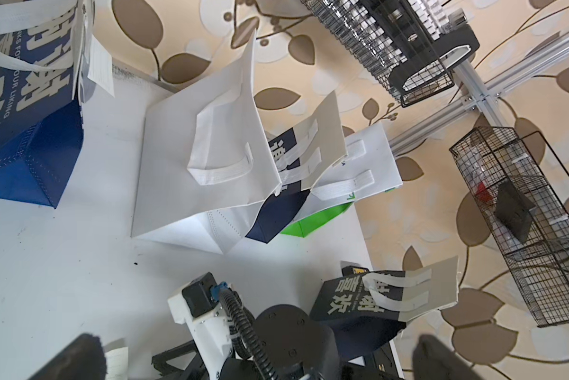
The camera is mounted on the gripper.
1. I need the distance from the fingertips to the navy bag at (23, 129).
1. 0.745 metres 2. 0.187 metres 3. 0.297 metres 4. 0.470 metres
3. 0.297 metres
